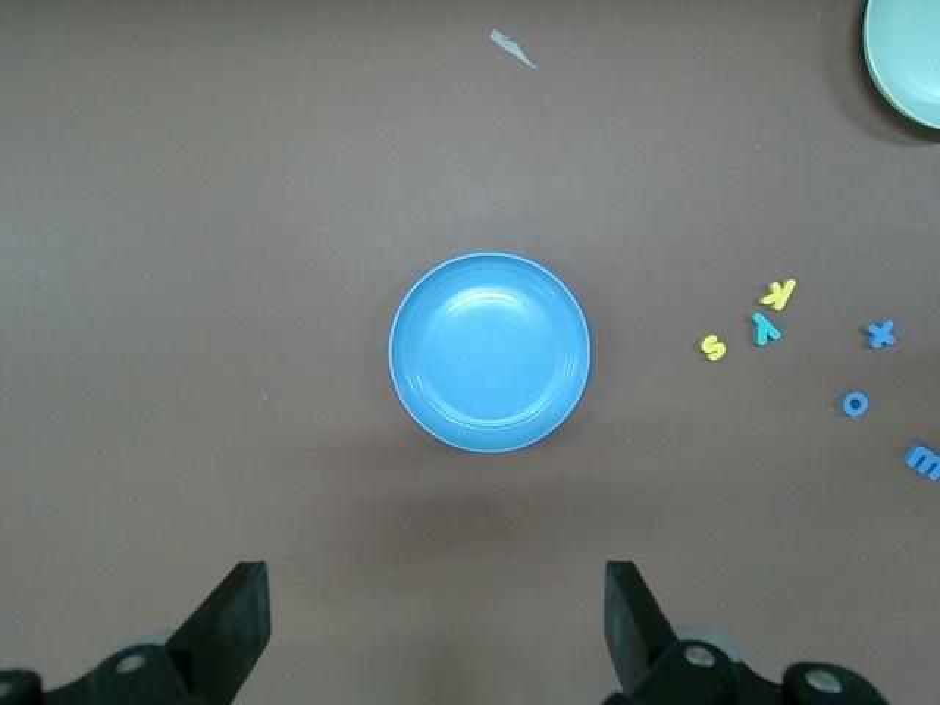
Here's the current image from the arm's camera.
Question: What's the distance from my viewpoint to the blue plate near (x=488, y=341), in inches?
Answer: It's about 22.4in away.

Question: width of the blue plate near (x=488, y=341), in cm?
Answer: Somewhere near 19.5cm.

